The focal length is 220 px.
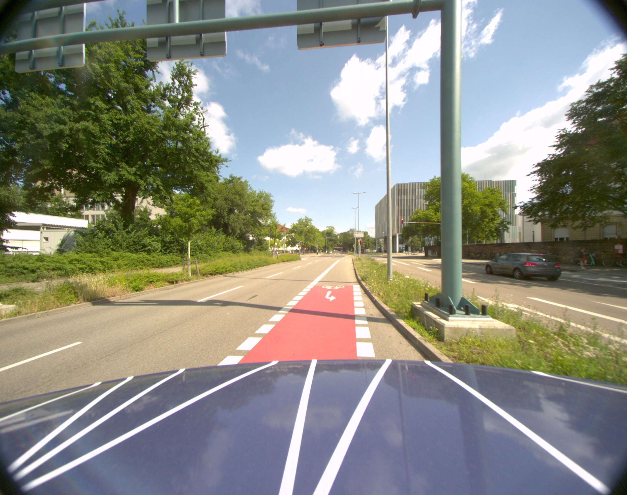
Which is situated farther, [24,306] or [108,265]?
[108,265]

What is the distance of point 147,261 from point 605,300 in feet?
77.3

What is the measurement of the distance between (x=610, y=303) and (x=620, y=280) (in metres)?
10.0

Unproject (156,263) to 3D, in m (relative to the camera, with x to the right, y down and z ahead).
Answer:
(-11.78, 1.00, 16.40)

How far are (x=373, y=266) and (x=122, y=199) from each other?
23401mm

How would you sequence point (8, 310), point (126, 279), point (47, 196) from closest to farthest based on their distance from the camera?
1. point (8, 310)
2. point (126, 279)
3. point (47, 196)

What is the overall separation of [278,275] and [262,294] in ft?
19.5

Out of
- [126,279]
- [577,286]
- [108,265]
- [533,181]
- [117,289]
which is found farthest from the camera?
[533,181]

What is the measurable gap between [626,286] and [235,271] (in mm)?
21831

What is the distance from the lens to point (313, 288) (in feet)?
31.5

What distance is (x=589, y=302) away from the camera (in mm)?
7417

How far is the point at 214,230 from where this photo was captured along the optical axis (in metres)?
27.2

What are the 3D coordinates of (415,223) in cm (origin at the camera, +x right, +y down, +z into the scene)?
(1907, -496, 4152)

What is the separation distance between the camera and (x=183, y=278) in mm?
11027

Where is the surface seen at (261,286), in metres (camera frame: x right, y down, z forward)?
(-2.50, 1.74, 10.39)

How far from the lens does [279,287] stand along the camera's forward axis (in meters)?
10.0

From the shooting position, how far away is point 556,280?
11061mm

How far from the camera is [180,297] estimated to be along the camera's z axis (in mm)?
8399

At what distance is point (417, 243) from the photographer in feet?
235

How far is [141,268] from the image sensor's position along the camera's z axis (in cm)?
1521

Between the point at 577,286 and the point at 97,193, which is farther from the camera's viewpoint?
the point at 97,193

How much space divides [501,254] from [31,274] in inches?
1639

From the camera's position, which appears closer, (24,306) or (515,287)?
(24,306)
